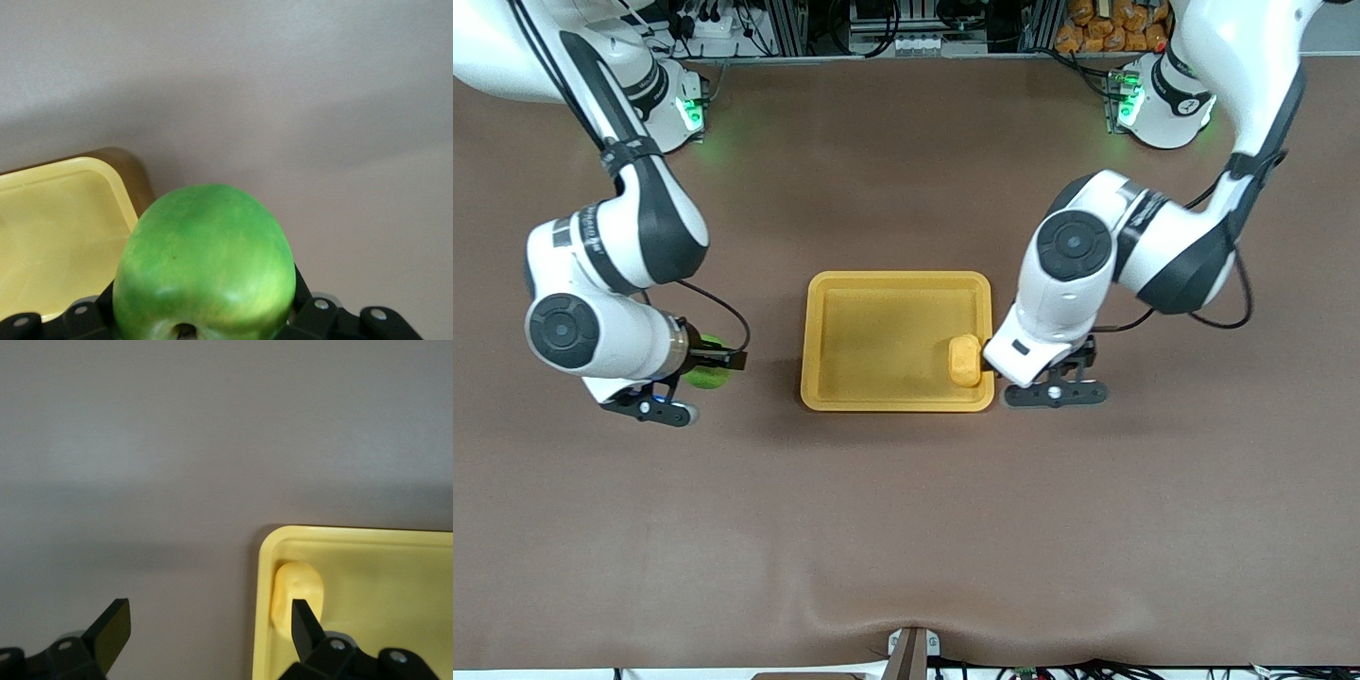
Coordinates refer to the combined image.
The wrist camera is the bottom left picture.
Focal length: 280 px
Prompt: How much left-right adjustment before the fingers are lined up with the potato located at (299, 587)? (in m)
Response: 0.091 m right

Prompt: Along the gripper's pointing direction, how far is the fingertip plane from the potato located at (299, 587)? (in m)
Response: 0.148 m

